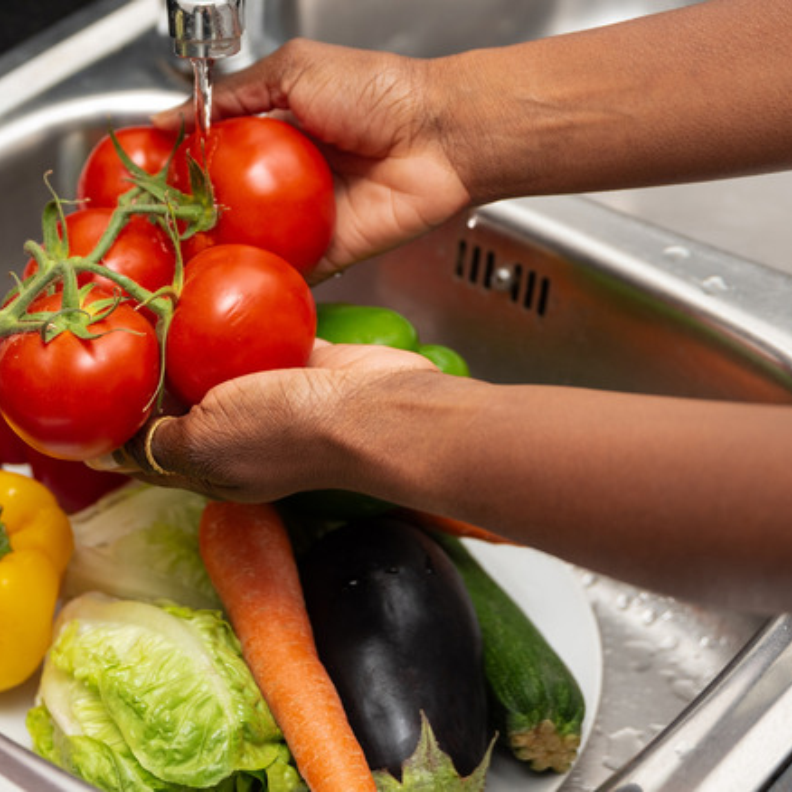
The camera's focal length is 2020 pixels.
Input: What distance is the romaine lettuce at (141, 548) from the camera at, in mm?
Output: 964 millimeters
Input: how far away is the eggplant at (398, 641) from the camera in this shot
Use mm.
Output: 884 millimeters
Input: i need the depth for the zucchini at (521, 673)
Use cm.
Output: 90.1 centimeters
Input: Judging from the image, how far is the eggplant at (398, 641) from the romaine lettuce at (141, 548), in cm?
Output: 14.4 centimeters
